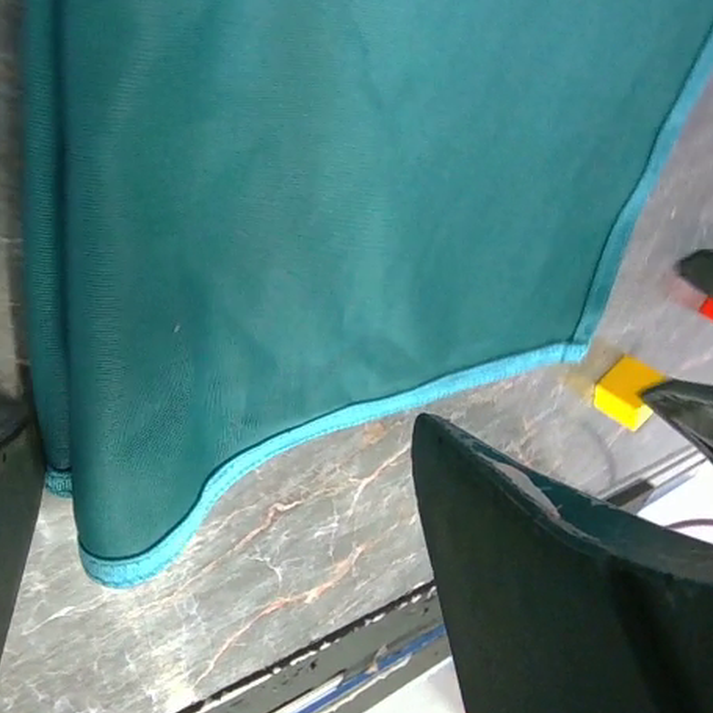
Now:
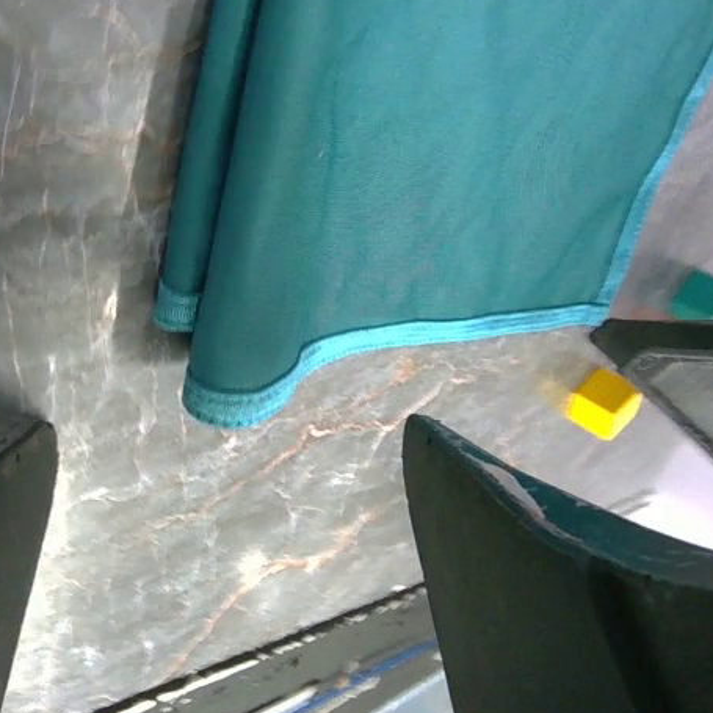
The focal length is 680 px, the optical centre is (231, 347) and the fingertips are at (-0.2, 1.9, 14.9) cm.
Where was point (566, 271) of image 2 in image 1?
[534, 314]
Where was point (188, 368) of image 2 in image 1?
[78, 539]
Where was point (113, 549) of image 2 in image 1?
[93, 642]
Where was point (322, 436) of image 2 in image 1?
[291, 508]
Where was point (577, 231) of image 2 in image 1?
[543, 273]
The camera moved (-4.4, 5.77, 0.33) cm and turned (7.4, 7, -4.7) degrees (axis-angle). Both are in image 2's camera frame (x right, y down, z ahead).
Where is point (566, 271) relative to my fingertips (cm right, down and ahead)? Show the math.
In image 1: (534, 314)
Lens distortion: small
Corrected for the turn = (534, 314) rotated by (-7.4, -7, 4.7) degrees = (438, 422)
Parallax in y = 422 − 271 = 151 px
Pixels from centre = 422 − 347 = 75 px
Depth = (focal length × move down − pixels from centre × move ahead) ÷ parallax = (680 × 5.77 − 75 × 0.33) ÷ 151 = (3923.6 − 24.75) ÷ 151 = 3898.85 ÷ 151 = 25.8 cm
Right of the camera = (x − centre x) × depth ÷ focal length = (566 − 231) × 25.8 ÷ 680 = 12.7 cm
Down from the camera = (y − centre y) × depth ÷ focal length = (271 − 347) × 25.8 ÷ 680 = -2.9 cm
From the fingertips = (right, down, depth) − fingertips = (12.7, -2.9, 25.8) − (-0.2, 1.9, 14.9) = (12.9, -4.8, 10.9) cm
Between the fingers? no
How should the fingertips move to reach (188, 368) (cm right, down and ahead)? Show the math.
In image 1: (78, 539)
Lens distortion: small
Corrected for the turn = (78, 539) rotated by (-7.4, -7, 4.7) degrees = (-42, 629)
Parallax in y = 629 − 368 = 261 px
Pixels from centre = 629 − 347 = 282 px
Depth = (focal length × move down − pixels from centre × move ahead) ÷ parallax = (680 × 5.77 − 282 × 0.33) ÷ 261 = (3923.6 − 93.06) ÷ 261 = 3830.54 ÷ 261 = 14.7 cm
Right of the camera = (x − centre x) × depth ÷ focal length = (188 − 231) × 14.7 ÷ 680 = -0.9 cm
Down from the camera = (y − centre y) × depth ÷ focal length = (368 − 347) × 14.7 ÷ 680 = 0.5 cm
From the fingertips = (right, down, depth) − fingertips = (-0.9, 0.5, 14.7) − (-0.2, 1.9, 14.9) = (-0.7, -1.4, -0.2) cm
Between the fingers? maybe
